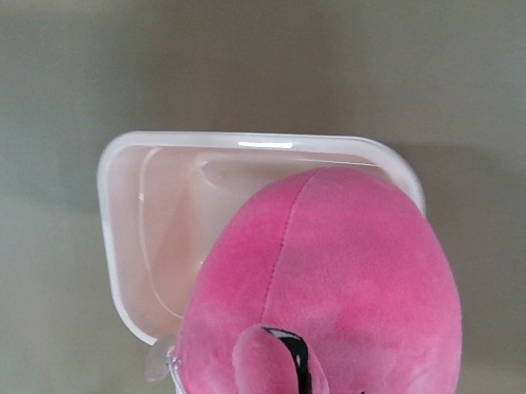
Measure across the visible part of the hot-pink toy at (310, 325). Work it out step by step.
Physical size: about 13.6 cm
Opposite edges: (180, 378), (450, 270)
Size in pixels = sqrt((450 - 180)^2 + (378 - 270)^2) = 291 px
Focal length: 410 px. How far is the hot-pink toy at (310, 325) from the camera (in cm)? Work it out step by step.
Distance = focal length * physical size / size in pixels = 410 * 13.6 / 291 = 19.2 cm
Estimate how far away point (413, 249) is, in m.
0.19
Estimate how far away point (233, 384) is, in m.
0.16
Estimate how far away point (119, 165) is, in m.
0.42
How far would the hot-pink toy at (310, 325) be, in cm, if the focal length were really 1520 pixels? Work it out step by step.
Distance = focal length * physical size / size in pixels = 1520 * 13.6 / 291 = 71.0 cm
